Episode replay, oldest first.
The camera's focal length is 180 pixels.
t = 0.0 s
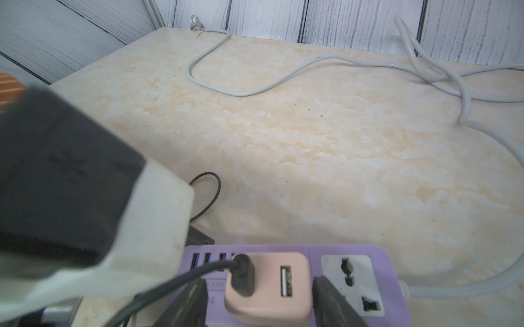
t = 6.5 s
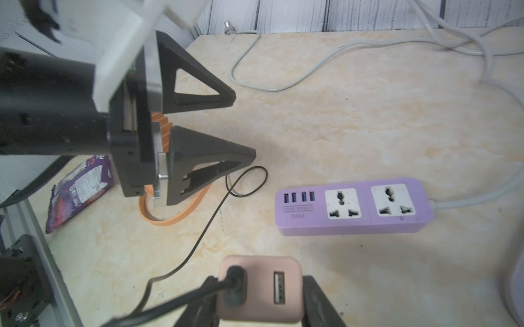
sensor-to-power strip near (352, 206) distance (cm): 19.0
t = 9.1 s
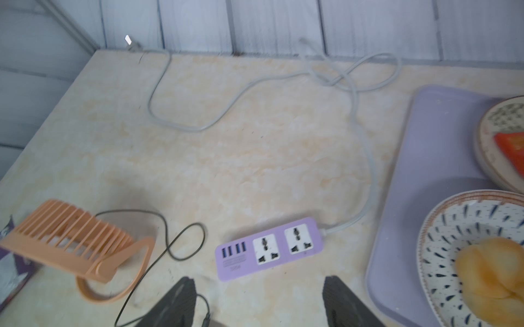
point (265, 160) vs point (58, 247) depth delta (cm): 13.3
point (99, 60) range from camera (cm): 54.1
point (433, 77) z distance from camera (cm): 35.6
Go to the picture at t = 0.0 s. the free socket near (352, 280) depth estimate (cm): 10.8
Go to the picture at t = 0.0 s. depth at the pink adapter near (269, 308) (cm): 7.4
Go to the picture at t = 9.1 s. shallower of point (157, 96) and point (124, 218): point (124, 218)
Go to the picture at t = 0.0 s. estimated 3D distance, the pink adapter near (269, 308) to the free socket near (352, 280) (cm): 6.1
